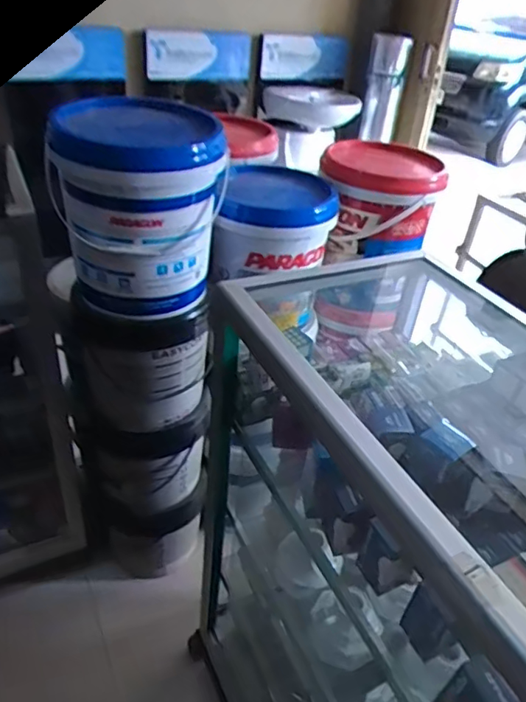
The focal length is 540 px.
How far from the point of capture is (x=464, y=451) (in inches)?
25.72

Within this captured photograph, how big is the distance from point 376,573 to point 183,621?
1.139 metres

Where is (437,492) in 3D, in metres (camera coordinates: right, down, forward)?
(0.214, 0.173, 0.664)

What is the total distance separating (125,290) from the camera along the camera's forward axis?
3.376 ft

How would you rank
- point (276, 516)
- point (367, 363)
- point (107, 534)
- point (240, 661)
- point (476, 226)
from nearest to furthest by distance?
point (367, 363), point (276, 516), point (240, 661), point (107, 534), point (476, 226)

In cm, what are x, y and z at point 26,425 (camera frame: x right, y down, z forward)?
(-55.8, 17.4, 128.0)

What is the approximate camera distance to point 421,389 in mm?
765

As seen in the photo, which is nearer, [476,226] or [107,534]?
[107,534]

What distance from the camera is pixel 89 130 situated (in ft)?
3.006

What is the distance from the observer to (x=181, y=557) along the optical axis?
5.371 feet

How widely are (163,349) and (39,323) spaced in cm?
33.0

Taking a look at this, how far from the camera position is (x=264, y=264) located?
3.857ft

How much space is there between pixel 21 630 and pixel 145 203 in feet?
3.603

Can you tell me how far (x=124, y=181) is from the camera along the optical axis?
34.24 inches

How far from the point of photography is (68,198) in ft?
3.296

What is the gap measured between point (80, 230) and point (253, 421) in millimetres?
476

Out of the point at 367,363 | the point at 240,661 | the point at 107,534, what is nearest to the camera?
the point at 367,363

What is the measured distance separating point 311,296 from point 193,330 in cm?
30.7

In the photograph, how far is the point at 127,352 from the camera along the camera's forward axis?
110.5cm

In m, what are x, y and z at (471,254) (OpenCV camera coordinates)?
(0.767, -0.354, 2.002)

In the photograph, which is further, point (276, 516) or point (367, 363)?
point (276, 516)

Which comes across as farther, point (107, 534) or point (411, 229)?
point (107, 534)

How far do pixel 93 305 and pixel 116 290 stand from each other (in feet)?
0.282
